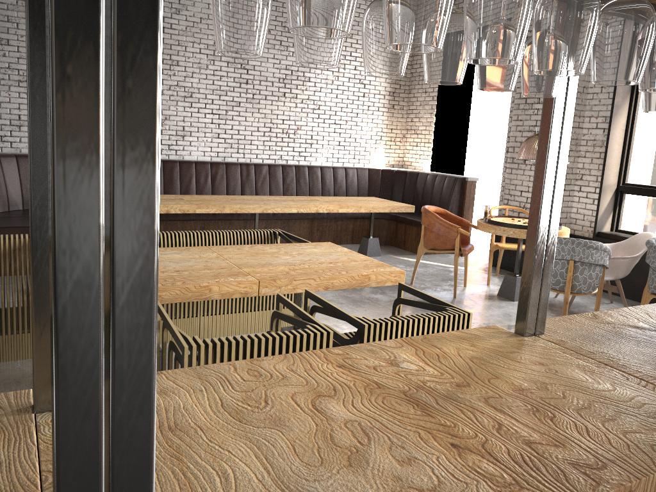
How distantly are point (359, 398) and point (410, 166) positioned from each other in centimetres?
899

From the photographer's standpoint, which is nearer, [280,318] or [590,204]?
[280,318]

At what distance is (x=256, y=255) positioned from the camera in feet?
12.5

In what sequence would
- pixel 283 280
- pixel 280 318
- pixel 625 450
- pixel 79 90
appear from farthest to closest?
pixel 283 280
pixel 280 318
pixel 625 450
pixel 79 90

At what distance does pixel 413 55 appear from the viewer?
32.0ft

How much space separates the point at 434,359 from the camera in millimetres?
1377

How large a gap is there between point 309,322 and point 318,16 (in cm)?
207

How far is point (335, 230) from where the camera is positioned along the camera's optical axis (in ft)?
27.9

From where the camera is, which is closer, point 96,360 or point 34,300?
point 96,360

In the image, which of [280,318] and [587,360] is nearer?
[587,360]

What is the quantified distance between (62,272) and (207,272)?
2849mm

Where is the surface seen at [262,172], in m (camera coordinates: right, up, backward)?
(-0.95, 0.90, -8.31)

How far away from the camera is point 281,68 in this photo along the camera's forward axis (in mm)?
8689

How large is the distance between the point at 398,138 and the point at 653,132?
430cm

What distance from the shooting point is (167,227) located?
728 centimetres

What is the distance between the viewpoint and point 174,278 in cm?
307

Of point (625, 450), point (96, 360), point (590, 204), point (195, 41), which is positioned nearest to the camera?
point (96, 360)

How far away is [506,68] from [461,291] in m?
5.26

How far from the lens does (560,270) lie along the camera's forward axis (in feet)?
15.1

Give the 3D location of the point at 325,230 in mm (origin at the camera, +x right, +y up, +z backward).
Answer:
(-33, 51, -8422)

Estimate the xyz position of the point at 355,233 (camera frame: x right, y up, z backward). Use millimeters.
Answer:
(416, 13, -8678)

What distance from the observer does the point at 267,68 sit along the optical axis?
8.58 metres

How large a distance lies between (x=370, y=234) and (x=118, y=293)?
7.45 m
